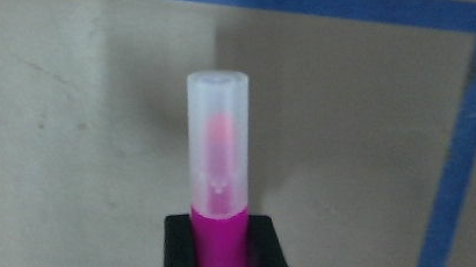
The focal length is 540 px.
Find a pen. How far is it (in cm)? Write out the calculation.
Position in the image: (217, 92)
Endpoints: (192, 201), (246, 201)
Size in pixels = 246 − 192 = 54 px
Real size ≈ 1.4 cm
Depth = focal length × real size ÷ size in pixels = 540 × 1.4 ÷ 54 = 14.0 cm
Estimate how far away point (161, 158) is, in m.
0.193
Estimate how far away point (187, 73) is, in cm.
18.5
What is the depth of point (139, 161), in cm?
19.4
